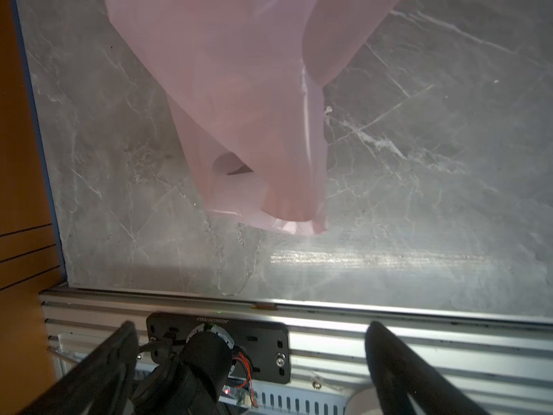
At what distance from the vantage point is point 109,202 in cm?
30.5

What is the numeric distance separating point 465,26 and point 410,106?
7.2cm

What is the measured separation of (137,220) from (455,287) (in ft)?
1.247

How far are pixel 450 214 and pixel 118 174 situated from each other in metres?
0.391

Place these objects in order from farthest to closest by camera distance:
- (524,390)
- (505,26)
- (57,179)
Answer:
(57,179), (524,390), (505,26)

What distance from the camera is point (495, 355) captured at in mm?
261

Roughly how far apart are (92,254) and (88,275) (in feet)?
0.113

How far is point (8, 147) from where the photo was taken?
302 mm

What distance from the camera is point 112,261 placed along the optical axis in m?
0.320

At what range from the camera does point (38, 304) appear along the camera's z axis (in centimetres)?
35.0

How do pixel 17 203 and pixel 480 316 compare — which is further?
pixel 17 203

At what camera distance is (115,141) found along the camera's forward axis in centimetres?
29.0

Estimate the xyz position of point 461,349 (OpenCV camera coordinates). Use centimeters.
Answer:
(19.1, 13.9, 26.5)

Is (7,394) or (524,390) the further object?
(7,394)

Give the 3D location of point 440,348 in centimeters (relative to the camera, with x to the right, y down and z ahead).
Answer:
(17.3, 14.0, 26.7)

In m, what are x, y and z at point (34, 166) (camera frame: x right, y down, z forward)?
(-0.382, -0.060, 0.329)

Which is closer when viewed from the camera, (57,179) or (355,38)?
(355,38)

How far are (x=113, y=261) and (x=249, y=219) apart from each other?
0.219 metres

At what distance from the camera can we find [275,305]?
0.952 feet

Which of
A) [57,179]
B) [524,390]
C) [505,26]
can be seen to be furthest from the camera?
[57,179]

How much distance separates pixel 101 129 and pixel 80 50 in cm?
9.8

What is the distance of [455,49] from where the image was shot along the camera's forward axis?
22.4 centimetres

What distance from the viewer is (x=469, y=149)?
0.771 feet
